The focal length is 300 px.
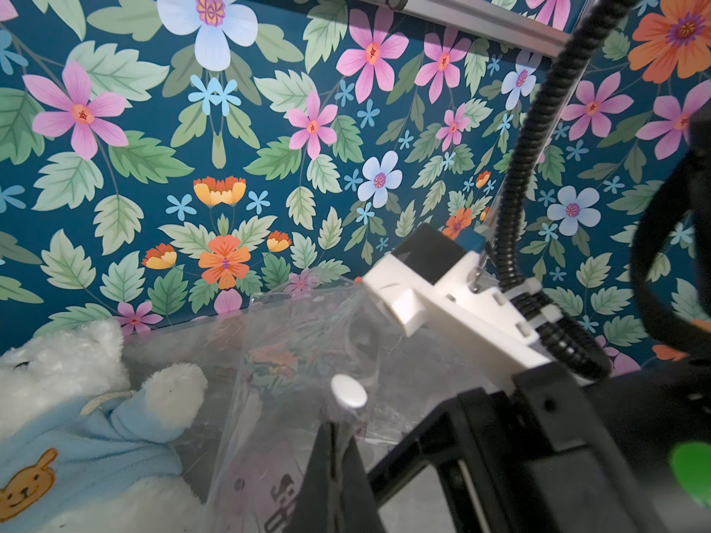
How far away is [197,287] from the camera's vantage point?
41.5 cm

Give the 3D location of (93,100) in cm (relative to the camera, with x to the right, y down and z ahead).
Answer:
(-24.2, -14.4, 26.3)

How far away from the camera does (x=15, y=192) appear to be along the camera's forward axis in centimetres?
26.5

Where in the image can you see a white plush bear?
(43, 406)

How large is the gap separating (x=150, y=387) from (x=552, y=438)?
0.829 feet

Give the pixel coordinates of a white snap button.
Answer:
(349, 391)

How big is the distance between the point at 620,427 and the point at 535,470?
0.120 ft

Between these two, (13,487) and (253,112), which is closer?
(13,487)

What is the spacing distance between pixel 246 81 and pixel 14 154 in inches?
8.72

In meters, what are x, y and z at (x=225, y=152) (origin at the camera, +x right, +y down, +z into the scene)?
(-0.155, -0.126, 0.347)

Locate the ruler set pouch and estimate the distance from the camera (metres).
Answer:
(297, 350), 0.418 metres

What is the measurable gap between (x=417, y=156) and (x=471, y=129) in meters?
0.119

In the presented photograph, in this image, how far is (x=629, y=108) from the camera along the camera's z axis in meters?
0.522

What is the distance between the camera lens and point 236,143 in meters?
0.347

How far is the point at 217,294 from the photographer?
1.439ft

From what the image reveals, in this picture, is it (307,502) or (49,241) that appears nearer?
(307,502)

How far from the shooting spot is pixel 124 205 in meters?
0.318

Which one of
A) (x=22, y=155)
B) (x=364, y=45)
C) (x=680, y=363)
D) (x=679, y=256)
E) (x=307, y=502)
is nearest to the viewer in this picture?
(x=307, y=502)

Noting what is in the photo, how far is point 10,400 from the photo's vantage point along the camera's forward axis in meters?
0.198

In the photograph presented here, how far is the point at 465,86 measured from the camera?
0.483 m
